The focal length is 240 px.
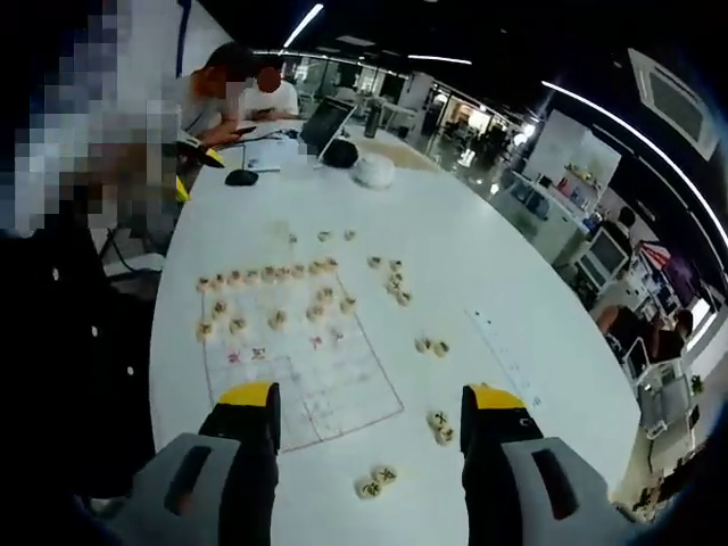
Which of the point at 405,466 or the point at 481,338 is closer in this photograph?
the point at 405,466

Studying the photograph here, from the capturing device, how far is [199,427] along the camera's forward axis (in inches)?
7.51

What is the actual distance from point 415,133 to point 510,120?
2327 mm

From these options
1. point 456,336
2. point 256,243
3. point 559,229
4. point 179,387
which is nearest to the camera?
point 179,387

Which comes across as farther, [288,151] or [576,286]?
[576,286]

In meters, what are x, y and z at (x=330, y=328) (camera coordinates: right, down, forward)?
(-0.062, 0.082, 0.355)

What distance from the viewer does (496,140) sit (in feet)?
13.415

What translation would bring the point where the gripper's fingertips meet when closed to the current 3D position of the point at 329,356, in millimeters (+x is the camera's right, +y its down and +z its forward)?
(-70, 61, 193)

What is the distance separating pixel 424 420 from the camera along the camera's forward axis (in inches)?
11.13

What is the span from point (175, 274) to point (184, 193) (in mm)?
151

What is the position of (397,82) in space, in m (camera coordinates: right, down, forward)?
(0.631, -4.621, 4.394)

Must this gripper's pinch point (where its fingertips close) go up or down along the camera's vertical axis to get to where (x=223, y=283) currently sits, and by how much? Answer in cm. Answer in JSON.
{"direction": "up", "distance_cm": 3.9}

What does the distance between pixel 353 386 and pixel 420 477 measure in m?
0.160

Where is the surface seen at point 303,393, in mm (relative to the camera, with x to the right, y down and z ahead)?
(-88, 153, 273)

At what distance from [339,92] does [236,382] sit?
20.929ft

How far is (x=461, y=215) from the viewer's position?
0.790 meters

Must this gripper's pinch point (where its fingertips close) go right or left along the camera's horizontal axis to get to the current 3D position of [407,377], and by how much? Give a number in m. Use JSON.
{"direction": "right", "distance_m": 0.042}

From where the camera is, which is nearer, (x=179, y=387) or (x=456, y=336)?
(x=179, y=387)

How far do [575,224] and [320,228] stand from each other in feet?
9.684

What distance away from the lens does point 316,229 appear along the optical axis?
0.519 meters

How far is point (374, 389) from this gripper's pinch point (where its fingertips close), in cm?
20.2

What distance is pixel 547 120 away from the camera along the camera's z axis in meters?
3.071

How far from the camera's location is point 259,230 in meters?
0.467

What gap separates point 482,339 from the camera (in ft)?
1.356

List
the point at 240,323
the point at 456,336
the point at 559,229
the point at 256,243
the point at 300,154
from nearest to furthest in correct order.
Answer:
the point at 240,323
the point at 456,336
the point at 256,243
the point at 300,154
the point at 559,229

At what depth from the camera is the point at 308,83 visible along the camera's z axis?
4339mm

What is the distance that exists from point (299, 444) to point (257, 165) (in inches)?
30.20
